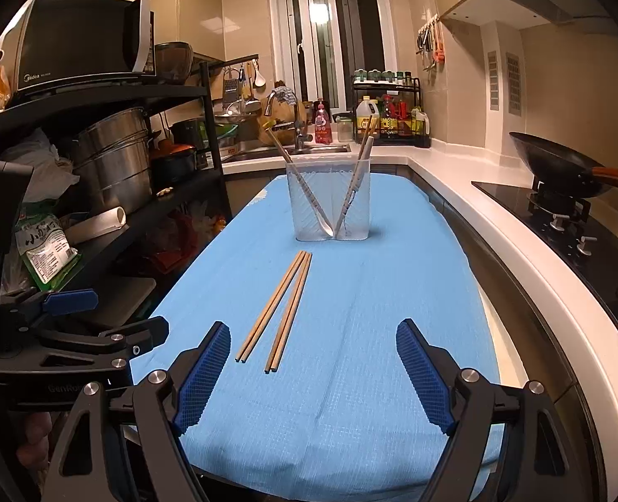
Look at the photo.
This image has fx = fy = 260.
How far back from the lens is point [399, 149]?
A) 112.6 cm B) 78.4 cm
A) 112.6 cm
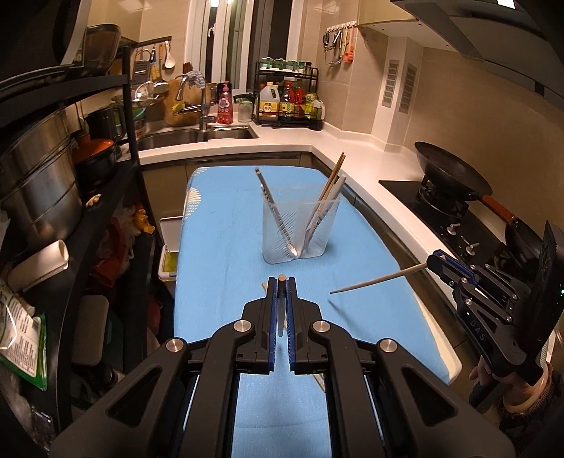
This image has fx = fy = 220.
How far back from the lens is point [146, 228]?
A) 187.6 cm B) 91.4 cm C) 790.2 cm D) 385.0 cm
B) 91.4 cm
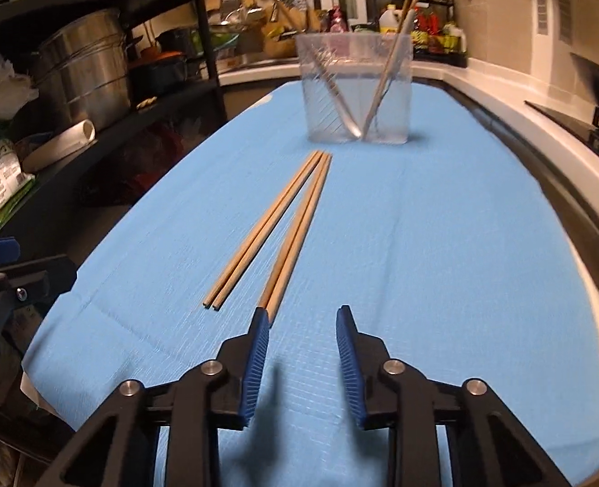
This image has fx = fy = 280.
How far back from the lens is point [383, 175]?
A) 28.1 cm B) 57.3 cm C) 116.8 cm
A) 28.1 cm
